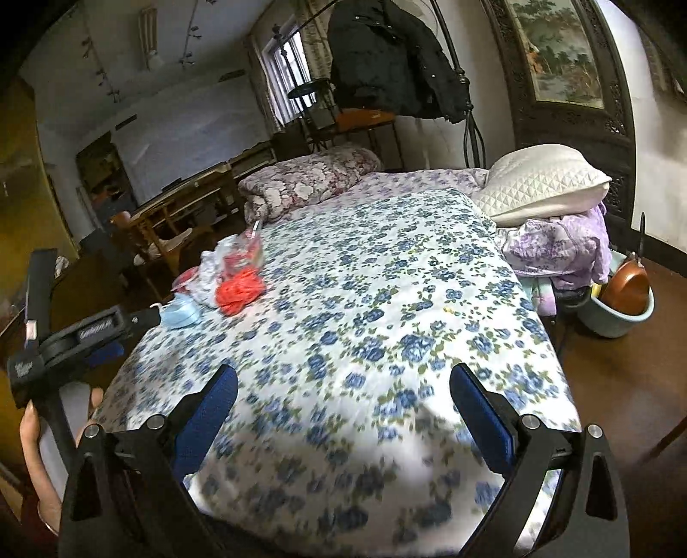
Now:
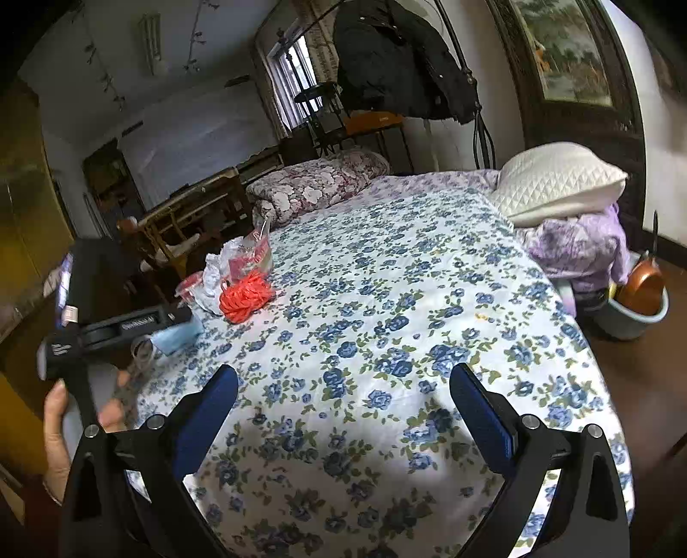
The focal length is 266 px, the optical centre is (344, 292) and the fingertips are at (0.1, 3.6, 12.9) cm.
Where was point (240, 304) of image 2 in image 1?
[234, 298]
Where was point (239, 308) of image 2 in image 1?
[233, 302]
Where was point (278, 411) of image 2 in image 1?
[267, 392]
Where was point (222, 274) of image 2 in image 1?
[216, 270]
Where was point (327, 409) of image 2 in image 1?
[310, 388]
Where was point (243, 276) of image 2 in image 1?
[236, 271]
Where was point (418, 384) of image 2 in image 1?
[388, 368]
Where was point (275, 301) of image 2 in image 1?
[266, 295]
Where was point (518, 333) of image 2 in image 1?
[481, 325]
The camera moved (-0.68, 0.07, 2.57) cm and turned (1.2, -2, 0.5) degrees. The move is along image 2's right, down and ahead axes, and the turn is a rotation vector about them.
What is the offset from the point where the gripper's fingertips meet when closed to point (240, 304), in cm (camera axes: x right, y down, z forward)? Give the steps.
Same point in image 1: (234, 298)
Lens distortion: small
Corrected for the turn = (234, 298) rotated by (-1.2, 2, -0.5) degrees = (245, 304)
Disparity in x = 245 − 240 = 5 px, too small to triangulate
Estimated depth ≈ 25.1 cm
Right of the camera ≈ -10.4 cm
Down from the camera ≈ 1.2 cm
From the fingertips = (right, down, depth) − fingertips = (-10.4, 1.2, 25.1) − (0.1, 3.6, 12.9) = (-10.5, -2.4, 12.2) cm
Between the fingers? no
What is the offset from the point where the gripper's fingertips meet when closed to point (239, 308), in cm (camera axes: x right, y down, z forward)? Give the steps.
Same point in image 1: (233, 302)
Lens distortion: small
Corrected for the turn = (233, 302) rotated by (-1.2, 2, -0.5) degrees = (244, 308)
Disparity in x = 244 − 239 = 5 px, too small to triangulate
Estimated depth ≈ 25.3 cm
Right of the camera ≈ -10.6 cm
Down from the camera ≈ 1.6 cm
From the fingertips = (right, down, depth) − fingertips = (-10.6, 1.6, 25.3) − (0.1, 3.6, 12.9) = (-10.7, -2.0, 12.4) cm
Between the fingers? no
